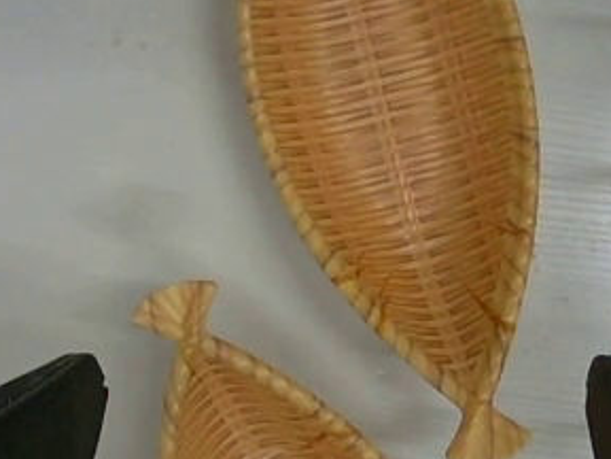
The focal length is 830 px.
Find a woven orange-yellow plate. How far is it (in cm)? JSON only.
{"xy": [385, 54], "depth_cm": 33.0}
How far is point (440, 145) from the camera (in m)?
0.33
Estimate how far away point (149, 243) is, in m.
0.33
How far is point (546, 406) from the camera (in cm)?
35.5
